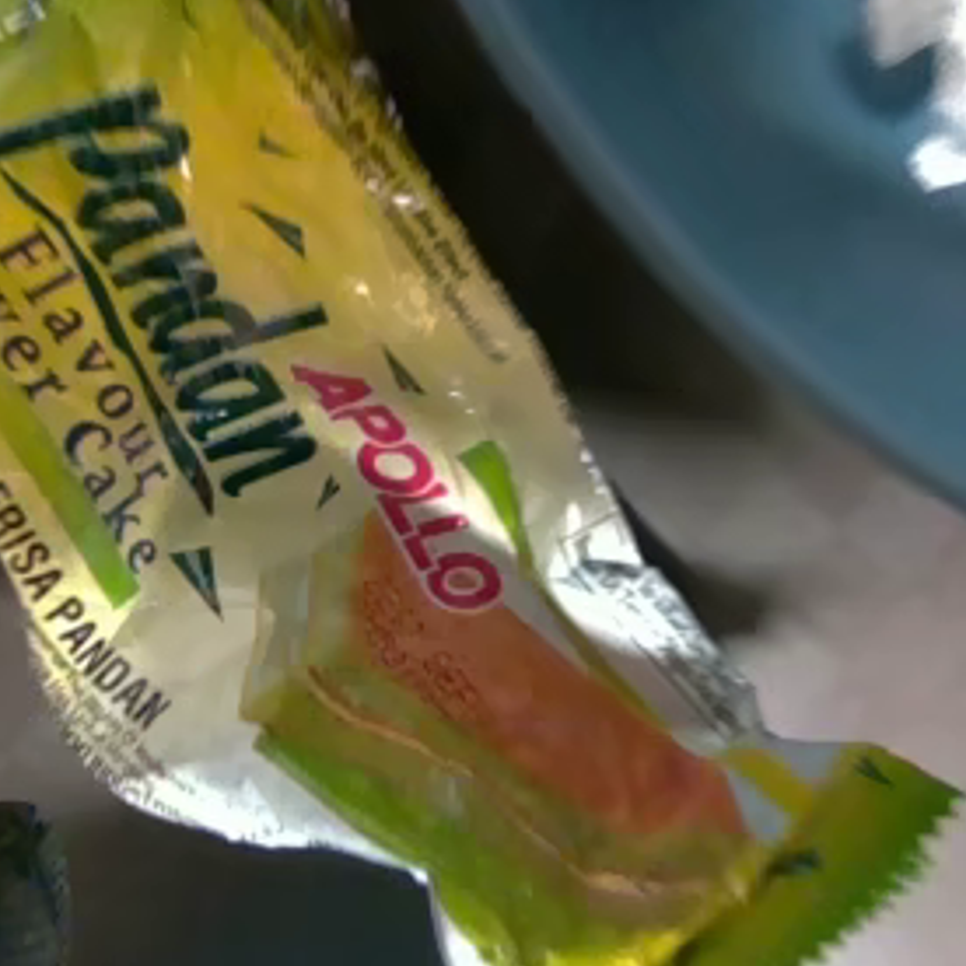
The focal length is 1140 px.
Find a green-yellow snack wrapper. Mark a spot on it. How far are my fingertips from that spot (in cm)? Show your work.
Where the fingertips would meet: at (528, 860), depth ≈ 9.5 cm
Green-yellow snack wrapper: at (379, 666), depth ≈ 11.0 cm
Ahead = object depth - fingertip depth = 11.0 - 9.5 = 1.5 cm
Right of the fingertips ≈ -1.4 cm
Down from the fingertips ≈ -1.4 cm
Total distance = √(ahead² + right² + down²) = √(1.5² + (-1.4)² + (-1.4)²) = 2.5 cm
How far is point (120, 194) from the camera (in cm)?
10.3
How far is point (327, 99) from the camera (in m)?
0.094
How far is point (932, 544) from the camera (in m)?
0.138
